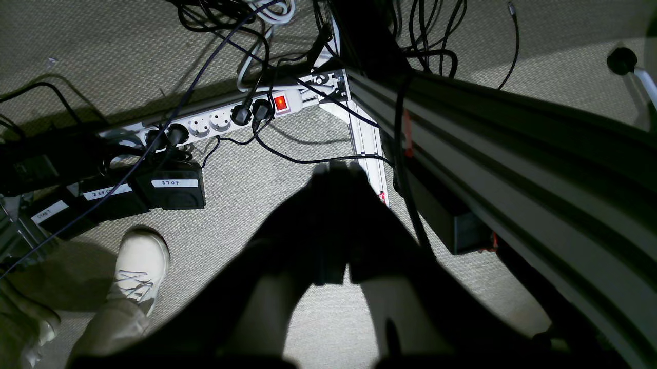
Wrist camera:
- What distance separates the power strip at [216, 119] from the camera? In cm, please. Digits only.
= 65
- depth of the surface at [22, 210]
In cm, please. Digits only.
= 61
- checking depth order, the surface at [226, 113] or the surface at [194, 151] nearer the camera?
= surface at [226, 113]
